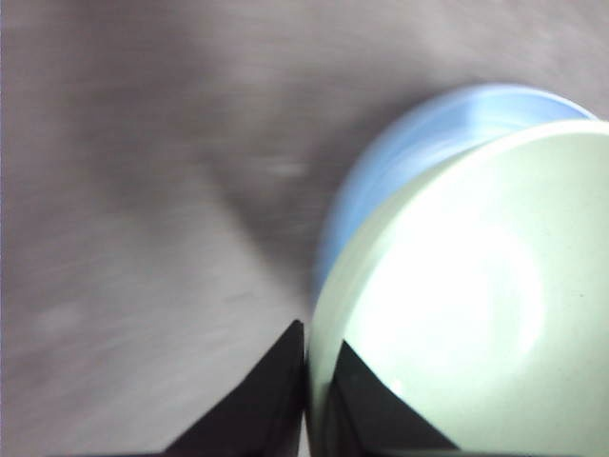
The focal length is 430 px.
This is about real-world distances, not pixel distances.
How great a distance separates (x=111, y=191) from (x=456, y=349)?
0.550ft

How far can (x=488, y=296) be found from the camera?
0.153 meters

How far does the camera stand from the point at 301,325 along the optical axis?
4.66 inches

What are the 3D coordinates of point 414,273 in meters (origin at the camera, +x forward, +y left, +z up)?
(0.143, -0.034, -0.015)

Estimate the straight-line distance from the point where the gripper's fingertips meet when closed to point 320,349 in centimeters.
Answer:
2.6

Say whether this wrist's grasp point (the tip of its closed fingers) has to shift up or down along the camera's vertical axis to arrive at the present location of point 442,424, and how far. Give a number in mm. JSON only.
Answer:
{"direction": "down", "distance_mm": 38}

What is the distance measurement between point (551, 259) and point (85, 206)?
19.9 centimetres

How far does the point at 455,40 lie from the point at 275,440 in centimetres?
23.7

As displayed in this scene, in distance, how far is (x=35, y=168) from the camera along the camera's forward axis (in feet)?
0.659

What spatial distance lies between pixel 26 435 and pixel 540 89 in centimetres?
32.4

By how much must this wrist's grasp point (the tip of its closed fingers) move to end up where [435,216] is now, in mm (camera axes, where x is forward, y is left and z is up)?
(12, -38, 34)

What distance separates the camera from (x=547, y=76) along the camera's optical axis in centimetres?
25.6

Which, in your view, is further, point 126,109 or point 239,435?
point 126,109

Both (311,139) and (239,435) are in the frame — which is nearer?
(239,435)

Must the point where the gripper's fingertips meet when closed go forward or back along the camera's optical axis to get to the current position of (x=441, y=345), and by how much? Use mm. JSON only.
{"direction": "forward", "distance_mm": 28}

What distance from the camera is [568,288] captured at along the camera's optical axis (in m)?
0.152

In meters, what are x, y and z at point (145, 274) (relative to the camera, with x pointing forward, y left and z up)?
(0.210, 0.081, -0.022)

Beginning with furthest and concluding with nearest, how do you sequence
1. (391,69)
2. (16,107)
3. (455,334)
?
(391,69)
(16,107)
(455,334)

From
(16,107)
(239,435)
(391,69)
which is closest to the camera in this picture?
(239,435)

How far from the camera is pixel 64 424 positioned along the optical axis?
7.93 inches

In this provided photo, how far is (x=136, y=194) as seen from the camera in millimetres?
210

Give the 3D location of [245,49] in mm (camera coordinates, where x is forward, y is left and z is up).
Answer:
(221, 34, 92)

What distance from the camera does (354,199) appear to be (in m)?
0.210

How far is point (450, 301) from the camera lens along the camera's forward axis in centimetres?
15.0

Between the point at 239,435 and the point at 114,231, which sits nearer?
the point at 239,435

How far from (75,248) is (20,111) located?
6.7 centimetres

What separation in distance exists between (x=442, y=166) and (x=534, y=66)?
196 millimetres
